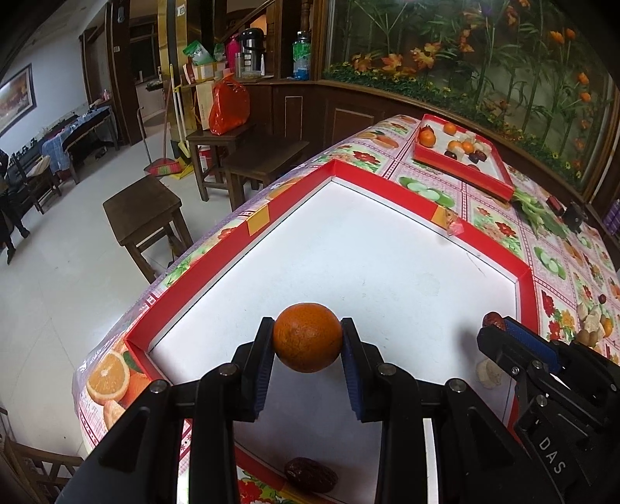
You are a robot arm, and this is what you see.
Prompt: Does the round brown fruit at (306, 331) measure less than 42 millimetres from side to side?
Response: Yes

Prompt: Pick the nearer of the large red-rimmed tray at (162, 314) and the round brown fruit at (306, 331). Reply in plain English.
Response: From the camera's viewpoint, the closer of the large red-rimmed tray at (162, 314) and the round brown fruit at (306, 331) is the round brown fruit.

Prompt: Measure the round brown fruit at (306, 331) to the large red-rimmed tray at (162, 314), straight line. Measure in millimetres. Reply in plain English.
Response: The round brown fruit at (306, 331) and the large red-rimmed tray at (162, 314) sit about 101 millimetres from each other.

